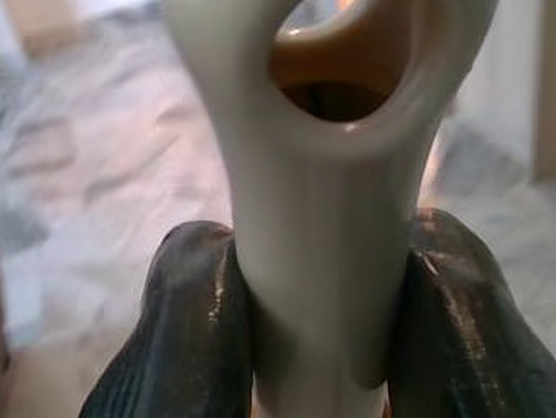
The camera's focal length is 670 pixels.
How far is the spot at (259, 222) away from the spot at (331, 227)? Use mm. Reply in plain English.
Roughly 9 millimetres.
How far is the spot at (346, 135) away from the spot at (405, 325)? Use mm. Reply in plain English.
Roughly 28 millimetres.
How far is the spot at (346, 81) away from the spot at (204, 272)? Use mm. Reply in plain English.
Roughly 29 millimetres.
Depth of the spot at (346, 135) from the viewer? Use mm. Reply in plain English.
63 millimetres from the camera.
